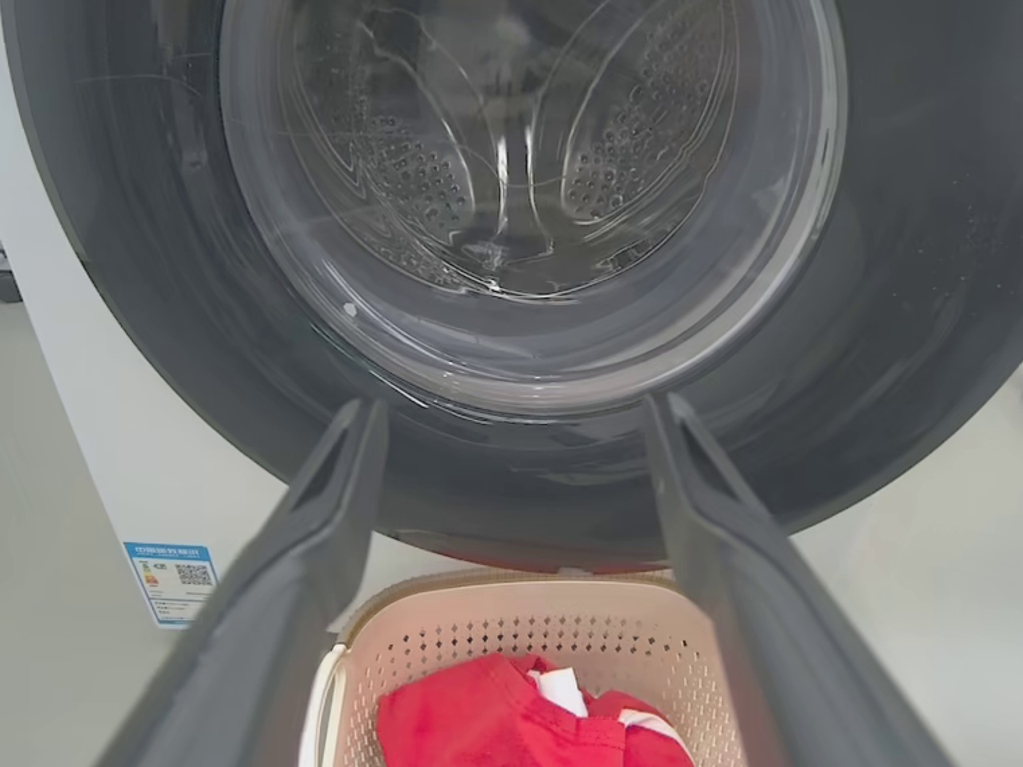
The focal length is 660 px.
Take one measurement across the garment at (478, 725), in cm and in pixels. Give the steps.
True size ≈ 18.6 cm
Endpoints: (377, 725), (648, 725)
Size in the image = 648 − 377 = 271 px
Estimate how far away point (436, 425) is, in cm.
39.4
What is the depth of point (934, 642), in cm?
61.1
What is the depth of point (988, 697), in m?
0.566
